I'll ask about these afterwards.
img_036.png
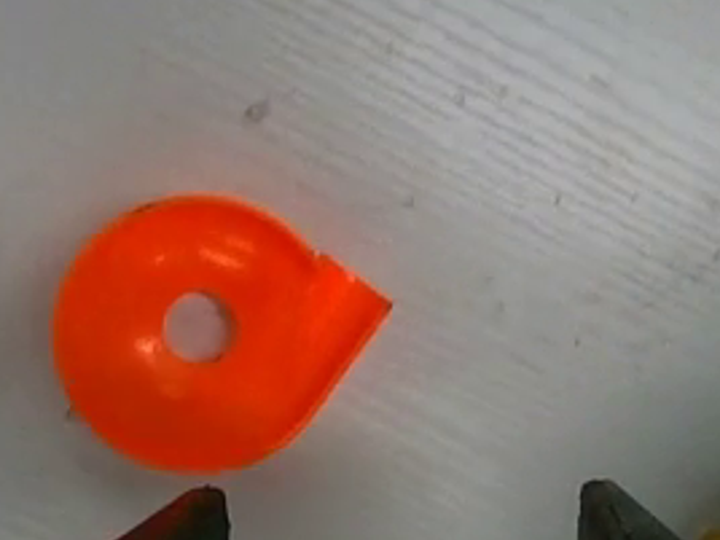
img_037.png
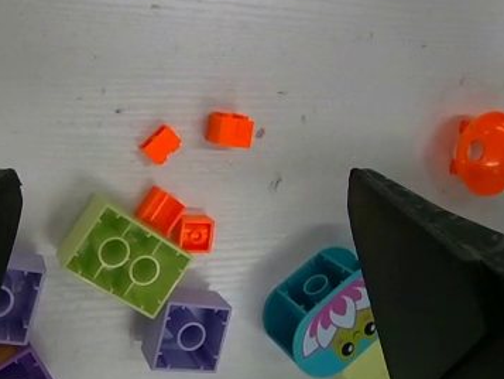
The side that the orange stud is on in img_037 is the right.
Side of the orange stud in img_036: left.
